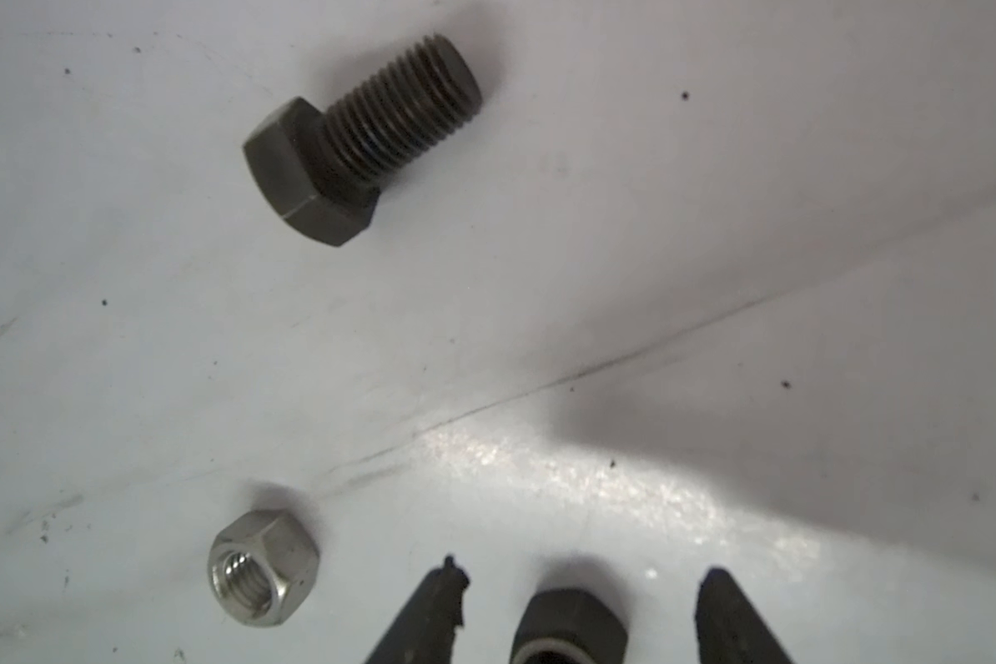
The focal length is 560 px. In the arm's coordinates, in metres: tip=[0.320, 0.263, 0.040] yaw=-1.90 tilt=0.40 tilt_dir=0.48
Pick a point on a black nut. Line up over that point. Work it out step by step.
Black nut: at (568, 651)
Spot straight below the gripper: (605, 507)
Error right in the image ~ -0.005 m
Error up in the image ~ -0.023 m
Image right, in the arm's axes = (cos(yaw), sin(yaw)) = (cos(-1.90), sin(-1.90)) = (-0.323, -0.946)
Image up, in the arm's axes = (-sin(yaw), cos(yaw)) = (0.946, -0.323)
Move = error right * image right + error up * image up = -0.005 * (-0.323, -0.946) + (-0.023) * (0.946, -0.323) = (-0.020, 0.012) m
Goal = tip + move = (0.320, 0.263) + (-0.020, 0.012) = (0.300, 0.275) m
Length of the move = sqrt((-0.020)**2 + 0.012**2) = 0.023 m
Lined up before moving (within 0.02 m)? 0.023 >= 0.02, so no
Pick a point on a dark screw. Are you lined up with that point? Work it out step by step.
Dark screw: at (323, 160)
Spot straight below the gripper: (605, 507)
Error right in the image ~ -0.048 m
Error up in the image ~ 0.068 m
Image right, in the arm's axes = (cos(yaw), sin(yaw)) = (cos(-1.90), sin(-1.90)) = (-0.323, -0.946)
Image up, in the arm's axes = (-sin(yaw), cos(yaw)) = (0.946, -0.323)
Move = error right * image right + error up * image up = -0.048 * (-0.323, -0.946) + 0.068 * (0.946, -0.323) = (0.080, 0.023) m
Goal = tip + move = (0.320, 0.263) + (0.080, 0.023) = (0.400, 0.286) m
Length of the move = sqrt(0.080**2 + 0.023**2) = 0.083 m
Lined up (within 0.02 m)? 0.083 >= 0.02, so no
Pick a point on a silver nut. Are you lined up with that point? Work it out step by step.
Silver nut: at (262, 553)
Spot straight below the gripper: (605, 507)
Error right in the image ~ -0.081 m
Error up in the image ~ -0.018 m
Image right, in the arm's axes = (cos(yaw), sin(yaw)) = (cos(-1.90), sin(-1.90)) = (-0.323, -0.946)
Image up, in the arm's axes = (-sin(yaw), cos(yaw)) = (0.946, -0.323)
Move = error right * image right + error up * image up = -0.081 * (-0.323, -0.946) + (-0.018) * (0.946, -0.323) = (0.009, 0.082) m
Goal = tip + move = (0.320, 0.263) + (0.009, 0.082) = (0.329, 0.345) m
Length of the move = sqrt(0.009**2 + 0.082**2) = 0.082 m
Lined up (within 0.02 m)? 0.082 >= 0.02, so no
